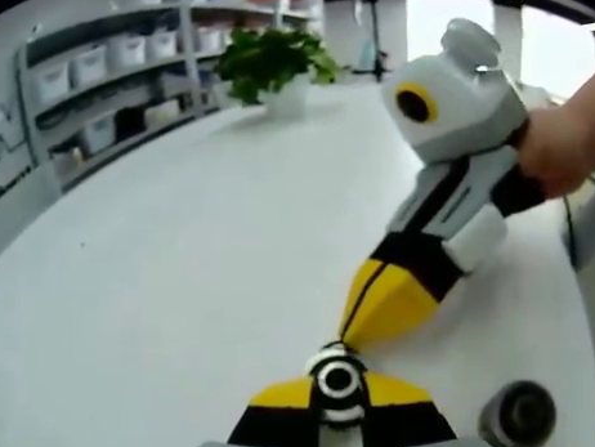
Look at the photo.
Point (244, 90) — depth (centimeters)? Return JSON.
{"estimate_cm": 71.4}

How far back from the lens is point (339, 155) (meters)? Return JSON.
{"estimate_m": 0.427}

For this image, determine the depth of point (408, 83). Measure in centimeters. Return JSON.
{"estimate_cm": 13.0}

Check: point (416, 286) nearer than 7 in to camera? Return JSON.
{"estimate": true}

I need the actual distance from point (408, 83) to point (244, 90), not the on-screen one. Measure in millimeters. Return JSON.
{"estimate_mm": 693}

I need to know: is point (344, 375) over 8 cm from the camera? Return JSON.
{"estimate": true}

